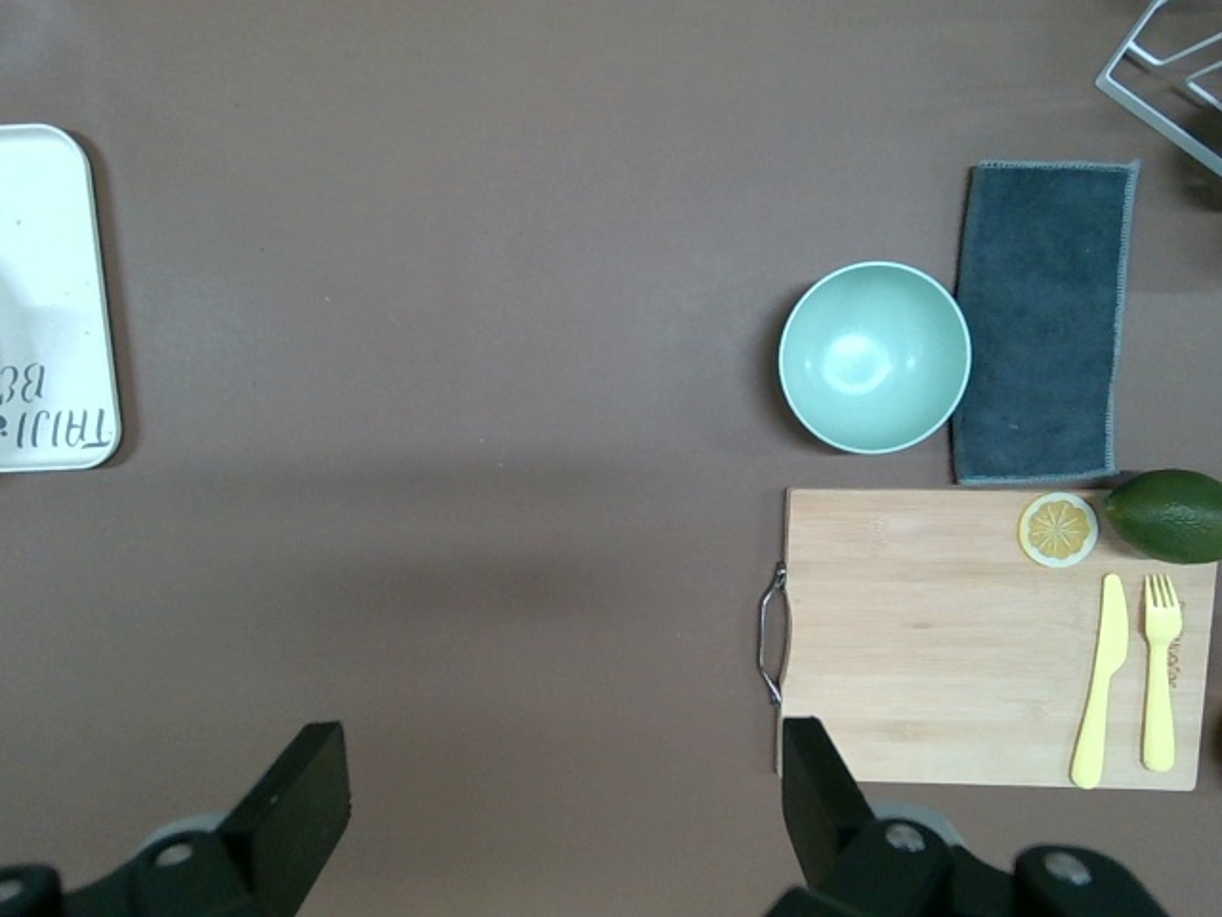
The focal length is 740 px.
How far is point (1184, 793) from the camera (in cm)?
58.7
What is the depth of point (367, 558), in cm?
59.9
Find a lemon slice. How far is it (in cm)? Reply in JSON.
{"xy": [1058, 526], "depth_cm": 56.0}
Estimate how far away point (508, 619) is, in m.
0.600
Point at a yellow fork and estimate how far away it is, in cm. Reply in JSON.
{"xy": [1165, 621], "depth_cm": 56.2}
